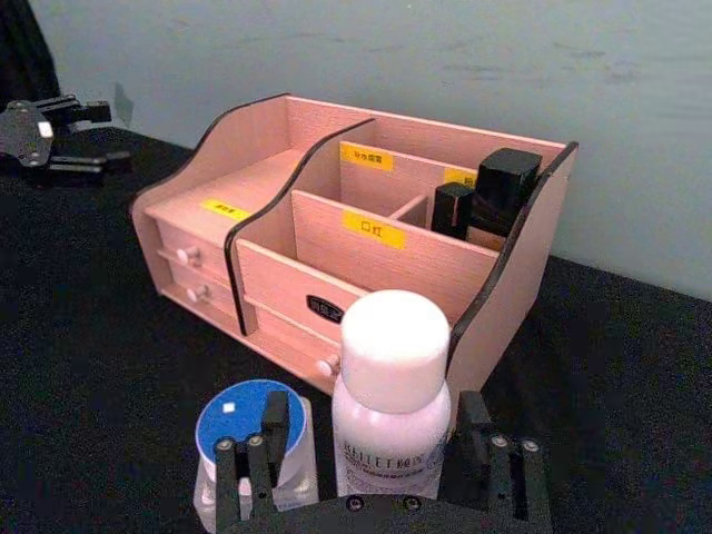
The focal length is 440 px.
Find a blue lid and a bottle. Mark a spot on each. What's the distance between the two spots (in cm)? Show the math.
Blue lid: at (234, 412), depth ≈ 22.2 cm
Bottle: at (392, 395), depth ≈ 13.7 cm
Gap in the image plane ≈ 8.0 cm
Depth gap = 22.2 - 13.7 = 8.5 cm
Total distance = √(gap in the image plane² + depth gap²) = √(8.0² + 8.5²) = 11.7 cm
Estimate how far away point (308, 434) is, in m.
0.222
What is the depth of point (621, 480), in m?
0.245
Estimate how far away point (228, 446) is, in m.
0.135
